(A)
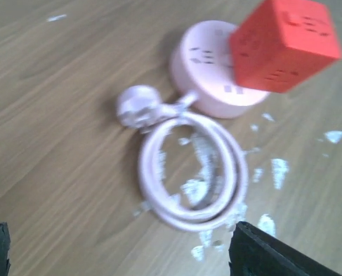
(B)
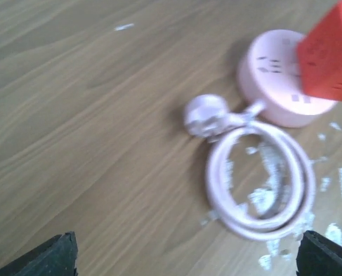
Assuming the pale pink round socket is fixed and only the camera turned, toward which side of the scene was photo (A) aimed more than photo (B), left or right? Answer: right
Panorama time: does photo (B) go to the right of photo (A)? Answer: no
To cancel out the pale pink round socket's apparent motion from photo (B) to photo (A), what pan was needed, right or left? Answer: left
